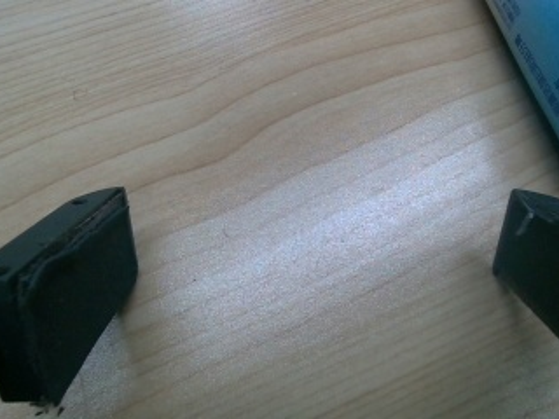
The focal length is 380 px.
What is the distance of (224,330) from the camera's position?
93 mm

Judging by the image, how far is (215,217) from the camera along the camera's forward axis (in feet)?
0.344

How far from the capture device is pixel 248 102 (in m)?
0.119

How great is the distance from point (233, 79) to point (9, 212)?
0.075 metres

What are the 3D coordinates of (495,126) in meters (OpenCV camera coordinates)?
(0.067, -0.026, 0.115)

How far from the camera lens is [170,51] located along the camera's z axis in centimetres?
12.8

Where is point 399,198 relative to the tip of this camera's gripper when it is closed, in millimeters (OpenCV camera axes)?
(20, -5, -5)

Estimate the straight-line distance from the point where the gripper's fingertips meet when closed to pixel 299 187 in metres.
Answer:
0.012

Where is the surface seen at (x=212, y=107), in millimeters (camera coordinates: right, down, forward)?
(-21, -32, 119)

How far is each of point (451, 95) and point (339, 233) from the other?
0.199 ft

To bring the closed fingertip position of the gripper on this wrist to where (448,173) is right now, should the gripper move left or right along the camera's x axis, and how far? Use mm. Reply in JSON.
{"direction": "right", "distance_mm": 36}

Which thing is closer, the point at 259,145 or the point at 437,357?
the point at 437,357

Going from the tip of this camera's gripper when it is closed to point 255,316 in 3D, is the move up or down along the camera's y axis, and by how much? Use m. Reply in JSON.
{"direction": "down", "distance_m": 0.025}

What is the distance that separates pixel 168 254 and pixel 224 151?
34mm

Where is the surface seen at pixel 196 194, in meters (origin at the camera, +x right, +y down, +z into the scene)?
(-0.023, -0.004, 0.107)

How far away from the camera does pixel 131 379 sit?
3.53 inches

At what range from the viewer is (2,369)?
60 millimetres

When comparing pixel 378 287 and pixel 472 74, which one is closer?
pixel 378 287

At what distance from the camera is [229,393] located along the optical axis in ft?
0.289

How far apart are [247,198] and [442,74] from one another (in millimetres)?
77

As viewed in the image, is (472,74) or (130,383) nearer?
(130,383)

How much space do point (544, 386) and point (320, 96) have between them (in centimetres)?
9.8

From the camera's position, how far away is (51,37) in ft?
0.427

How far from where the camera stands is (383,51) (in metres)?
0.127

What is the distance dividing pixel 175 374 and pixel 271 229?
0.139 feet
